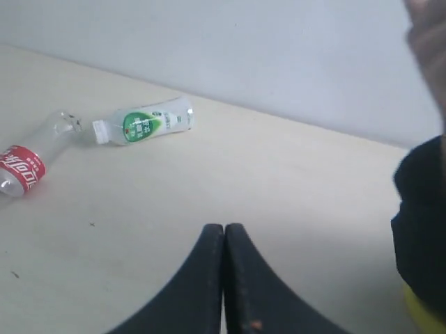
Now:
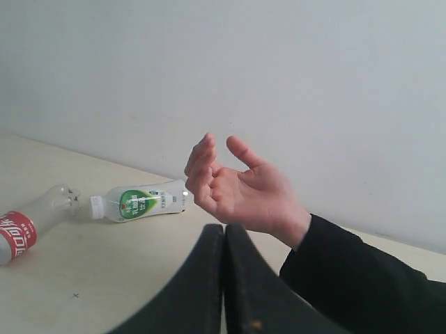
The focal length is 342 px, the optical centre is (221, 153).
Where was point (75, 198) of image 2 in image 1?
[77, 122]
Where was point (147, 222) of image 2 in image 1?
[154, 142]
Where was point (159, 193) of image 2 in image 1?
[162, 114]
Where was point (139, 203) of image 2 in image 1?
[143, 126]
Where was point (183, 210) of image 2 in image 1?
[190, 128]
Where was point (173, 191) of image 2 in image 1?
[177, 110]
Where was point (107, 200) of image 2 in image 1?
[110, 124]
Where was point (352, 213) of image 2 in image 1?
[365, 122]
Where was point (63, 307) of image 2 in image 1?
[82, 236]
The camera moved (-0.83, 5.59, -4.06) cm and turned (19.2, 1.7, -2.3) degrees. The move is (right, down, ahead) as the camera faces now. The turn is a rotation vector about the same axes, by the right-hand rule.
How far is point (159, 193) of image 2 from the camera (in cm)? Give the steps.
Match in image 1: (162, 114)
Lens distortion: small
Corrected for the turn = (162, 114) rotated by (-19.2, -1.7, 2.3) degrees = (150, 227)
Shift in y = 227 − 193 = 34 px
Pixels from centre = 227 − 153 = 74 px
Depth = (focal length × move down − pixels from centre × move ahead) ÷ shift = (342 × 5.59 − 74 × (-4.06)) ÷ 34 = (1911.78 − (-300.44)) ÷ 34 = 2212.22 ÷ 34 = 65.1 cm
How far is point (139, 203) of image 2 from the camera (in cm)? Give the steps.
Match in image 1: (143, 126)
Lens distortion: small
Corrected for the turn = (143, 126) rotated by (-19.2, -1.7, 2.3) degrees = (129, 239)
Shift in y = 239 − 203 = 36 px
Pixels from centre = 239 − 153 = 86 px
Depth = (focal length × move down − pixels from centre × move ahead) ÷ shift = (342 × 5.59 − 86 × (-4.06)) ÷ 36 = (1911.78 − (-349.16)) ÷ 36 = 2260.94 ÷ 36 = 62.8 cm
